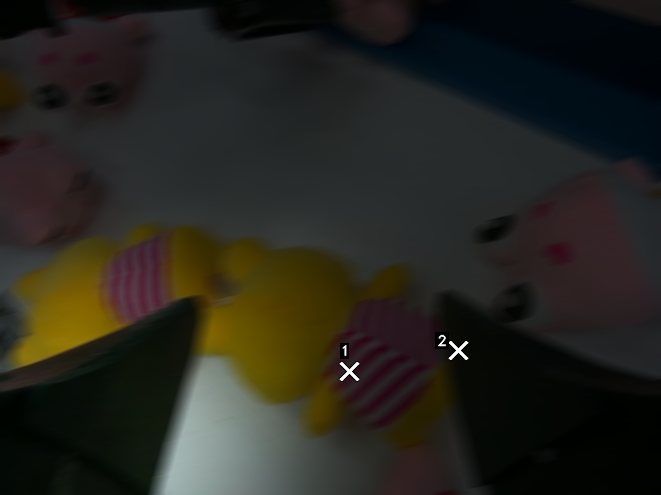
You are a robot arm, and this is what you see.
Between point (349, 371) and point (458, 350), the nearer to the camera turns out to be point (458, 350).
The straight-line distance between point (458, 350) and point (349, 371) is 16 cm.
